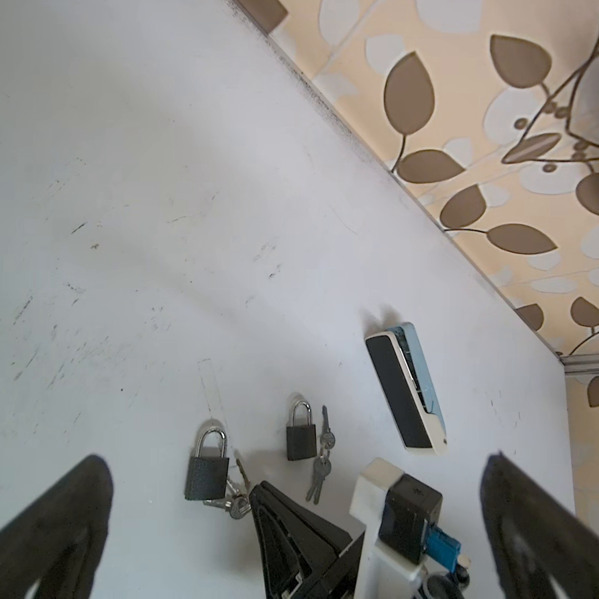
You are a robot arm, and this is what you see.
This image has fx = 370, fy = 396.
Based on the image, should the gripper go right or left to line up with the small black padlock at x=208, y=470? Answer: left
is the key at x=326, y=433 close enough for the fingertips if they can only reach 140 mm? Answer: no
